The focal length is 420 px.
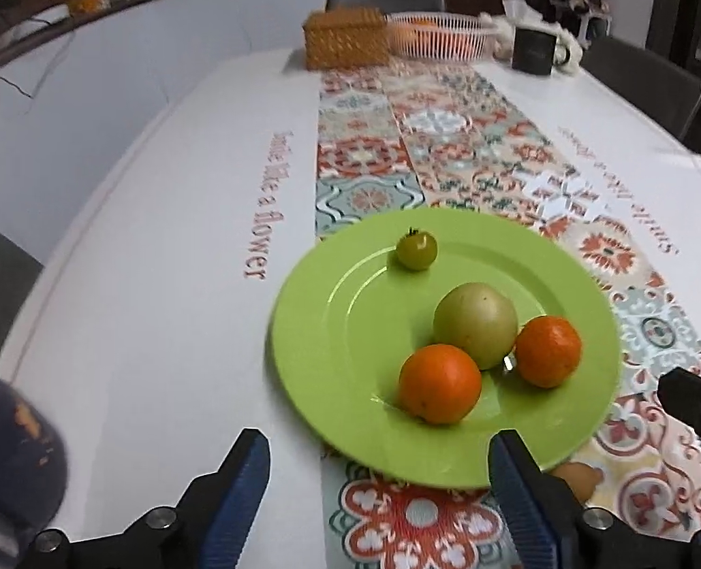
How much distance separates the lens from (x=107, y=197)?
0.45 m

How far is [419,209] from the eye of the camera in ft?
1.06

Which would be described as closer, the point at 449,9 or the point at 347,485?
the point at 347,485

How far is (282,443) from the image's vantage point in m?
0.21

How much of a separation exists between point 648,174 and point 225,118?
0.59 m

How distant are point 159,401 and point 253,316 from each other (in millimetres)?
87

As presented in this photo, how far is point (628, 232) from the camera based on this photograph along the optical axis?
334 millimetres

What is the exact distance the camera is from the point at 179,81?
1.64 m

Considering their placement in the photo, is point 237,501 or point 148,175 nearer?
point 237,501

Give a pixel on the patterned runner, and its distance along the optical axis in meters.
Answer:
(438, 154), 0.440 meters

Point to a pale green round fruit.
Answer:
(475, 325)

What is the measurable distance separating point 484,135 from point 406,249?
28.3cm

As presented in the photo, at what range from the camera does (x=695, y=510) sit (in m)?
0.15

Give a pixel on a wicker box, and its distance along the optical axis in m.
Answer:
[346,38], 0.686 m

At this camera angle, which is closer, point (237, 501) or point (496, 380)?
point (237, 501)

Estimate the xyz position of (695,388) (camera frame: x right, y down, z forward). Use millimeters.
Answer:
(116, 32, 102)

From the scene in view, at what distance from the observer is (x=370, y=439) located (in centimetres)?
19.5

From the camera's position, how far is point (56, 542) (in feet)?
0.20

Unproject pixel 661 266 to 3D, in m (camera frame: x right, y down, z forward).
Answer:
(0.275, -0.024, 0.299)

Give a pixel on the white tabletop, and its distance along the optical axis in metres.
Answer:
(165, 290), 0.313 metres

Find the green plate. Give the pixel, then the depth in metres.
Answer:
(315,337), 0.248 metres

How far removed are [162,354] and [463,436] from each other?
0.663 ft

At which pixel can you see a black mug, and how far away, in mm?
(533,52), 675 mm
